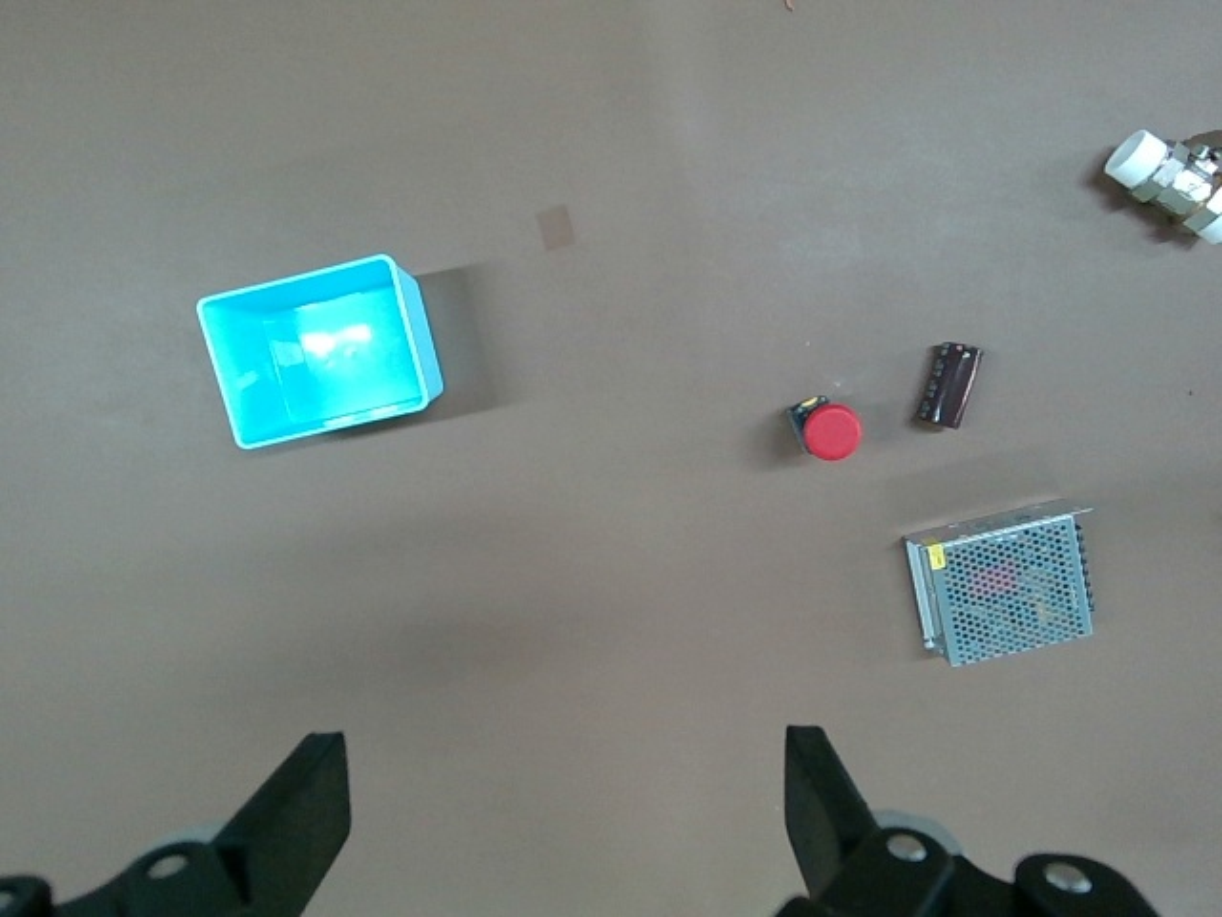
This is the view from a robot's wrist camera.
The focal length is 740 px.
Operator: Looking at the picture, what's the actual width of the red button?
Robot: I'd put it at 3.8 centimetres.
Operator: If I'm looking through this camera, how far away is the red button?
Robot: Maybe 50.1 centimetres.
